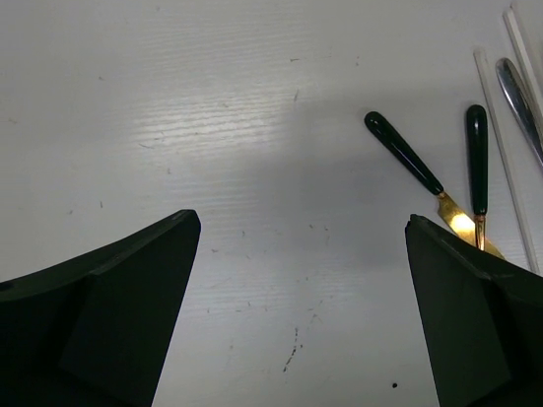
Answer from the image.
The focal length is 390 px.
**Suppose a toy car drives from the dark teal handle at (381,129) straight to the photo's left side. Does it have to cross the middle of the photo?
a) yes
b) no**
a)

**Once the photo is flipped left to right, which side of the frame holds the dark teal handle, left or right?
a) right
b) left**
b)

